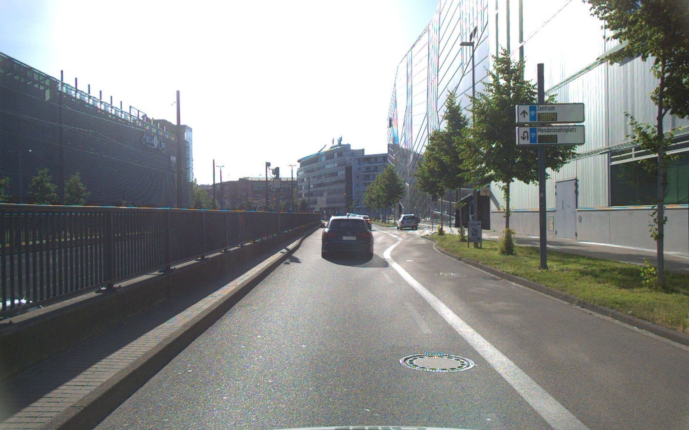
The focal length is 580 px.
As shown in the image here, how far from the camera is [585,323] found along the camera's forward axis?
27.4ft

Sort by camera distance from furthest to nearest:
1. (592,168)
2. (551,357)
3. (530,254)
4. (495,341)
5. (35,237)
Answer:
1. (592,168)
2. (530,254)
3. (495,341)
4. (551,357)
5. (35,237)

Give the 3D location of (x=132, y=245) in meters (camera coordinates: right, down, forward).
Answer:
(-3.01, 0.45, 8.00)

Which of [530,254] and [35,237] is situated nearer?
[35,237]

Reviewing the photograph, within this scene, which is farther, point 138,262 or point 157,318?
point 138,262

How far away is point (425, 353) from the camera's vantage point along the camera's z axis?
6463mm

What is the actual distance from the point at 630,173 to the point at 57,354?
103 ft

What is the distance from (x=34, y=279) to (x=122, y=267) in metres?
2.18

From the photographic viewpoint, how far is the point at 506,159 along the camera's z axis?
66.4 feet

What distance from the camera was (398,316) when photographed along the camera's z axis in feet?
28.8

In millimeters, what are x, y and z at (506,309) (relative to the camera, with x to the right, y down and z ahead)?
(2555, 1526, 9481)

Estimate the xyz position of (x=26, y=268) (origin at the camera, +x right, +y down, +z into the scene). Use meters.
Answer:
(-2.92, 0.49, 5.24)

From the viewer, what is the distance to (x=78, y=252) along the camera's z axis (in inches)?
250

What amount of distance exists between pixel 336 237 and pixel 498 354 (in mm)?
13292

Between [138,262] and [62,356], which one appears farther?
[138,262]

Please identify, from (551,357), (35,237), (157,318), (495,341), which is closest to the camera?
(35,237)

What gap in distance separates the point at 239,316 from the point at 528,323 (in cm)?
420

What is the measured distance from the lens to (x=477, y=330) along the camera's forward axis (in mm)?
7713

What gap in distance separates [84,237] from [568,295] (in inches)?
328

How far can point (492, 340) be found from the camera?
699cm

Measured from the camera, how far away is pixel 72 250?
6195 mm

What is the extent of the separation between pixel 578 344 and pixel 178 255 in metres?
6.71

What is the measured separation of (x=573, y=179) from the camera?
27409mm
